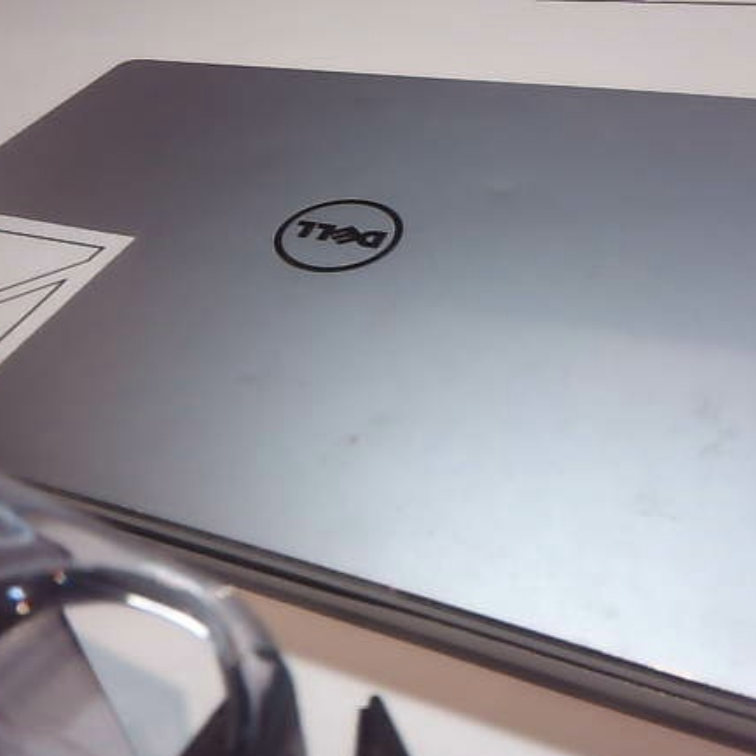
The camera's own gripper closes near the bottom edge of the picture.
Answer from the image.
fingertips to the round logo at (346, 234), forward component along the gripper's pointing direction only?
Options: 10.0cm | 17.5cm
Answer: 17.5cm
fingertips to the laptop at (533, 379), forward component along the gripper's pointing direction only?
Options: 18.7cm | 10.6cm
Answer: 10.6cm
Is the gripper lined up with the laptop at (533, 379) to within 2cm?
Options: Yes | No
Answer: No
